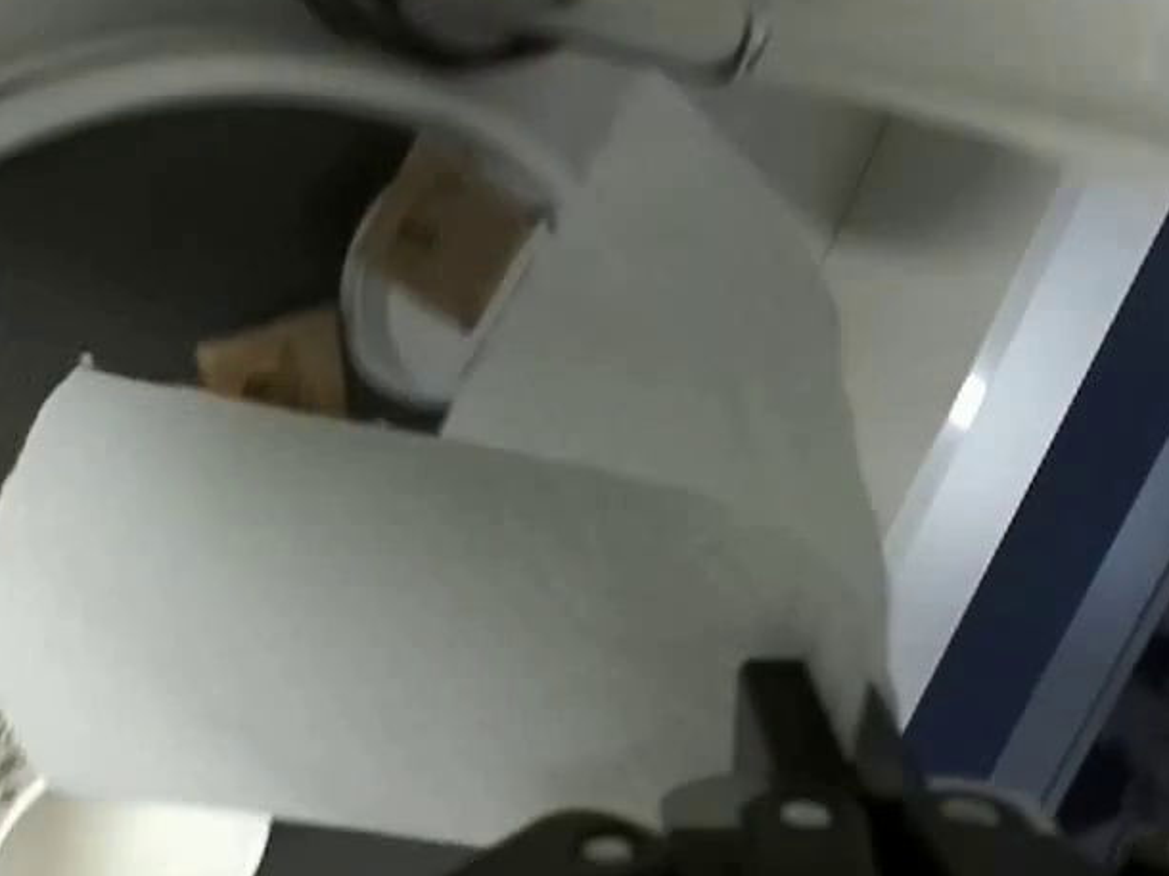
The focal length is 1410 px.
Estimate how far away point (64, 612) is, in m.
0.18
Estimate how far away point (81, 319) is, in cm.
45.1
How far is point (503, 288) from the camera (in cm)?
52.6
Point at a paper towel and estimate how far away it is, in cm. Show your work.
Position in the image: (343, 623)
Opposite edges: (38, 761), (836, 361)
Size in pixels = sqrt((836 - 38)^2 + (761 - 361)^2) = 893 px
Physical size: about 11.6 cm
Distance = focal length * physical size / size in pixels = 1410 * 11.6 / 893 = 18.3 cm
